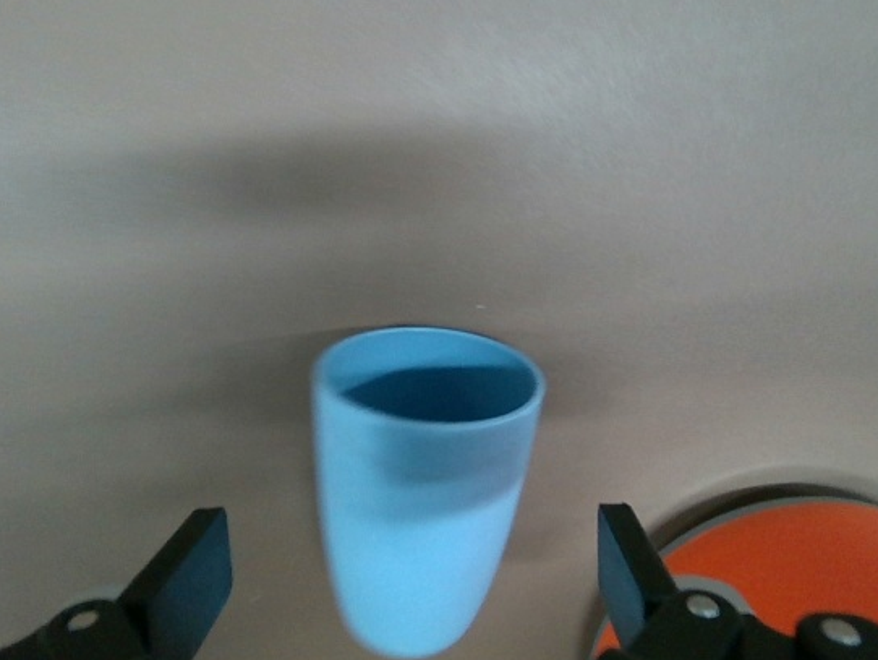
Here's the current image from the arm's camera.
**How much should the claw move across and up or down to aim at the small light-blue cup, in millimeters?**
3 mm right, 4 mm up

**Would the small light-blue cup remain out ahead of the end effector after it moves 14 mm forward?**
yes

